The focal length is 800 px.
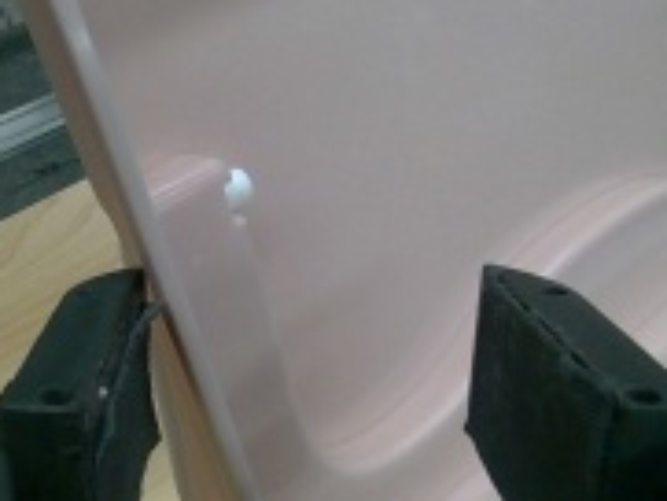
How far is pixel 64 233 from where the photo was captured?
1.167 ft

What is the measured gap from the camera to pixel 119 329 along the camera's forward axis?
0.086 metres

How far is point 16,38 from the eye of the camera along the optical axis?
1.385 metres

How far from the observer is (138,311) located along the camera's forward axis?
0.094m

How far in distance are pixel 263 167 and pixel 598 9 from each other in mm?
103

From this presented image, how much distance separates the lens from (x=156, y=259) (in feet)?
0.327

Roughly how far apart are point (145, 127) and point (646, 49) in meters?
0.140

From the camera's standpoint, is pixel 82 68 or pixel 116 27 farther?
pixel 116 27

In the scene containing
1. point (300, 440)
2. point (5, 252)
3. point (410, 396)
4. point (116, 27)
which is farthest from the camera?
point (5, 252)

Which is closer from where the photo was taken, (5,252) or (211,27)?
(211,27)

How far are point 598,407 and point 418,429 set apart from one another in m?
0.096

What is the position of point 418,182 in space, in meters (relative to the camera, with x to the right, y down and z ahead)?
(0.017, -0.014, 0.173)

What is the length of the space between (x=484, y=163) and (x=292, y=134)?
0.171 ft

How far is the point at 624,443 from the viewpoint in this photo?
74mm

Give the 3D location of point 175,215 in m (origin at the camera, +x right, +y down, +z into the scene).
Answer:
(-0.024, -0.005, 0.118)

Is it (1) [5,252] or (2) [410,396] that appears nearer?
(2) [410,396]

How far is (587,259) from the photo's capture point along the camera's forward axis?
0.196 meters

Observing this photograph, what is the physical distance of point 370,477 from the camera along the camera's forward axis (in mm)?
162

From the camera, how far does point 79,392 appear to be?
0.070 meters

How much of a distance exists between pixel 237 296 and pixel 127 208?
3.7cm

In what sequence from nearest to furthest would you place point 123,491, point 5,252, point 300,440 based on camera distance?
point 123,491 < point 300,440 < point 5,252

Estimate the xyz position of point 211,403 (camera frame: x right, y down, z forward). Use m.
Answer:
(-0.017, 0.021, 0.110)
